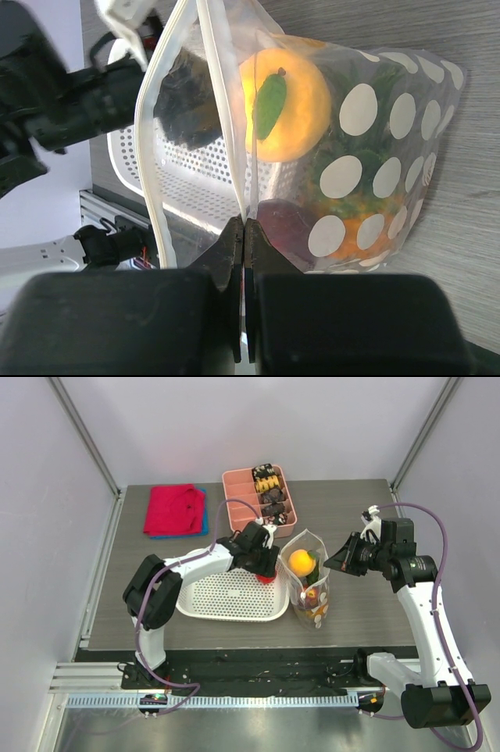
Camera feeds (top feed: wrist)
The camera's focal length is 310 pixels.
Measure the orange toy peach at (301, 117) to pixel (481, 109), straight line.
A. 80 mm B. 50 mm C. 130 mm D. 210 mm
D
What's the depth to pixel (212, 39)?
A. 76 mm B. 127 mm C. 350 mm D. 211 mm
B
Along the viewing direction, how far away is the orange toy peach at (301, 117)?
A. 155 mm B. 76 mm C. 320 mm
A
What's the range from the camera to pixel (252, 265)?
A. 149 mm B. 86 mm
B
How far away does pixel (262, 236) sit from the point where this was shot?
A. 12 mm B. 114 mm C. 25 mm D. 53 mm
B
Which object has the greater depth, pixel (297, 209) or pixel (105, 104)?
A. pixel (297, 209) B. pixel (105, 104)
B
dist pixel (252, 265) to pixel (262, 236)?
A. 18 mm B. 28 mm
B
